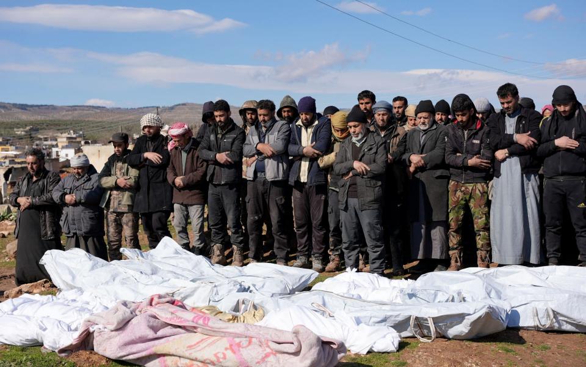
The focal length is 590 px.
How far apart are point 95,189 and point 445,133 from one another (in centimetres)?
503

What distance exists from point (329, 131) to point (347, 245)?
164cm

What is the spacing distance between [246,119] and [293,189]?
5.93ft

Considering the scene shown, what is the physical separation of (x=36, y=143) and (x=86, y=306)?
70.9 metres

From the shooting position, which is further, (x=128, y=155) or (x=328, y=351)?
(x=128, y=155)

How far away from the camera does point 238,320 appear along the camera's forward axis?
5.43 m

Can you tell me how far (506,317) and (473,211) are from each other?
2309 mm

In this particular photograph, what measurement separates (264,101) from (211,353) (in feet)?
16.6

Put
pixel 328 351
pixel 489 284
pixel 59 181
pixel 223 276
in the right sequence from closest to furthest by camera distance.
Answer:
1. pixel 328 351
2. pixel 489 284
3. pixel 223 276
4. pixel 59 181

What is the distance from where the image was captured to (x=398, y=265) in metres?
7.96

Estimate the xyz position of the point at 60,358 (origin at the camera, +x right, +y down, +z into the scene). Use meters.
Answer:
(-2.03, 1.52, 5.14)

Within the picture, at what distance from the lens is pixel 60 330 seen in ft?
17.7

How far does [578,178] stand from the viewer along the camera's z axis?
7035 mm

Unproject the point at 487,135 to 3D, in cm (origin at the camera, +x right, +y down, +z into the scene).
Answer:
(250, -62, 758)

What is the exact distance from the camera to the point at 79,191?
8.57 meters

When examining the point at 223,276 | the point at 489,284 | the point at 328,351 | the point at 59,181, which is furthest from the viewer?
the point at 59,181

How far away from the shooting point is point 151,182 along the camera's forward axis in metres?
8.99

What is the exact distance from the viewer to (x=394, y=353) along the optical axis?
16.5 feet

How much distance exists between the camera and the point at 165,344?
4.70 metres

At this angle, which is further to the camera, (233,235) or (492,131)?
(233,235)

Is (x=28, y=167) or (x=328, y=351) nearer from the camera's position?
(x=328, y=351)

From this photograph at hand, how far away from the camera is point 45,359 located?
5.19m

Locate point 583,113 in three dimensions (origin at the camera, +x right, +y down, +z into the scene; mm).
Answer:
(3516, -847, 7141)
